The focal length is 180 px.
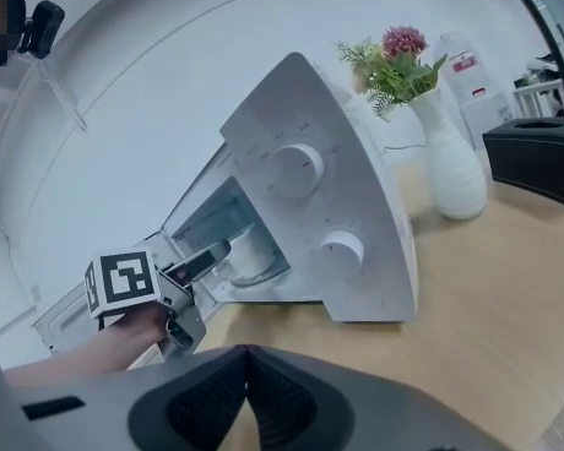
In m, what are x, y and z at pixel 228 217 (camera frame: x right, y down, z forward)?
(-0.166, -0.028, 0.568)

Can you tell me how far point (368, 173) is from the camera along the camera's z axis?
0.126 metres

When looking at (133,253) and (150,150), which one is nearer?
(133,253)

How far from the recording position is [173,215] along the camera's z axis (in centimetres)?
33.5

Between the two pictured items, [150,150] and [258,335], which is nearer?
[258,335]

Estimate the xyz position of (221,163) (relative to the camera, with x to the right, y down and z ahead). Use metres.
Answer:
(-0.073, -0.079, 0.220)

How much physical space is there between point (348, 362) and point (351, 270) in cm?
11.2

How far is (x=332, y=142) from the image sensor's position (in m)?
0.127

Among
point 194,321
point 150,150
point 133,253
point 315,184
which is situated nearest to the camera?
point 315,184

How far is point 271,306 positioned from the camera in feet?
1.109

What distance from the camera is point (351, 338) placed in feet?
0.638

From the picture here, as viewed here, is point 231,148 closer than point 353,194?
No

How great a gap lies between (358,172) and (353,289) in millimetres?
112

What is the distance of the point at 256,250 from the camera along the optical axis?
13.86 inches

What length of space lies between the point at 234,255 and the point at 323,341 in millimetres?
216

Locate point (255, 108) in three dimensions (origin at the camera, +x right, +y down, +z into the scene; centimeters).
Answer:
(-1.8, -9.2, 13.6)

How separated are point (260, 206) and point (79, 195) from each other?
0.774 meters

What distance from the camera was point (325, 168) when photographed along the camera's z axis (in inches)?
5.36

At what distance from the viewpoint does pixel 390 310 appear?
6.56 inches

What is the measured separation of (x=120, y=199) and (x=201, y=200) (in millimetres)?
599

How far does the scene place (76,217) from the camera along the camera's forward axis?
0.442 m

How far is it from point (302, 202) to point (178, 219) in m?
0.282

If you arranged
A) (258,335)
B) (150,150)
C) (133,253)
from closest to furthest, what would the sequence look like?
(133,253) → (258,335) → (150,150)
